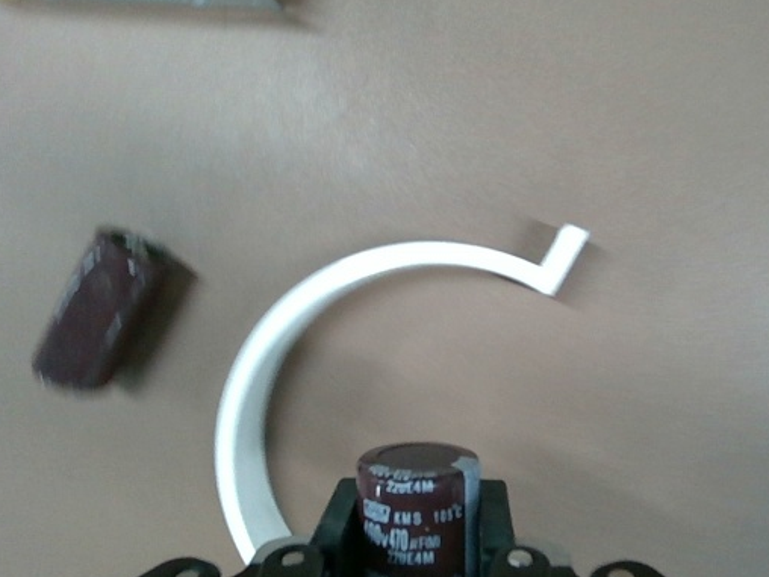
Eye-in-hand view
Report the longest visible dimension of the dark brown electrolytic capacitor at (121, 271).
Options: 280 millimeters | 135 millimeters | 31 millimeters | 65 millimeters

65 millimeters

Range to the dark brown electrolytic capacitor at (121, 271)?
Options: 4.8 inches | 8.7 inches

8.7 inches

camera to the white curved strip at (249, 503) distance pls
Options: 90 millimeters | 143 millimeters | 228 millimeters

228 millimeters

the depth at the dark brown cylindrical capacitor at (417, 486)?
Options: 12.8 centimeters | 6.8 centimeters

12.8 centimeters

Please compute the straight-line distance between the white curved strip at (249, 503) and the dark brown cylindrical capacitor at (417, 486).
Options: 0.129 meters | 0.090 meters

0.129 meters

